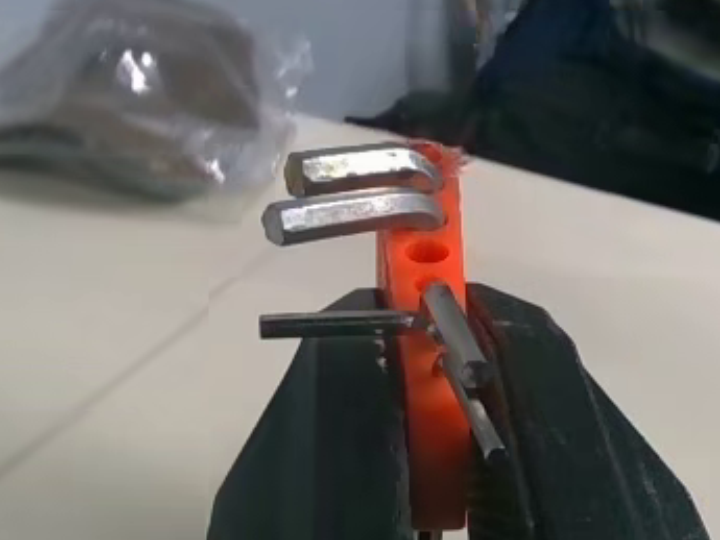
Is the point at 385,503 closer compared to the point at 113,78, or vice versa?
the point at 385,503

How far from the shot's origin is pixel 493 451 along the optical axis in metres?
0.068

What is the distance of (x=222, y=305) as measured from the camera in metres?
0.388

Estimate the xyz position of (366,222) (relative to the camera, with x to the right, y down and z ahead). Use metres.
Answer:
(0.001, -0.005, 0.084)

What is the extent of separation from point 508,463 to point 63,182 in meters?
0.453

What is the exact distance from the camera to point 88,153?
451 millimetres

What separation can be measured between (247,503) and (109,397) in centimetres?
27.4

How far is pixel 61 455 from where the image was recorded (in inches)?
11.50

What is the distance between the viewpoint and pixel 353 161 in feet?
0.282

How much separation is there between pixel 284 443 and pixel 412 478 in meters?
0.013

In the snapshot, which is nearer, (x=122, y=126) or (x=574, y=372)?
(x=574, y=372)

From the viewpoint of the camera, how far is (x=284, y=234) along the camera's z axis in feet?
0.272

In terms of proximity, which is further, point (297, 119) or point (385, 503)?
point (297, 119)

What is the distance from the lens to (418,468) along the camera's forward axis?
0.075 metres

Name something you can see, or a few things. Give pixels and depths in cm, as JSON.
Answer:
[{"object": "orange holder", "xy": [430, 263], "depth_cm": 8.8}]

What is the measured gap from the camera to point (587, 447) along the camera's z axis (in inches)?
2.66

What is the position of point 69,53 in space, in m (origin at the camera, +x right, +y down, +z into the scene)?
(-0.179, -0.134, 0.498)
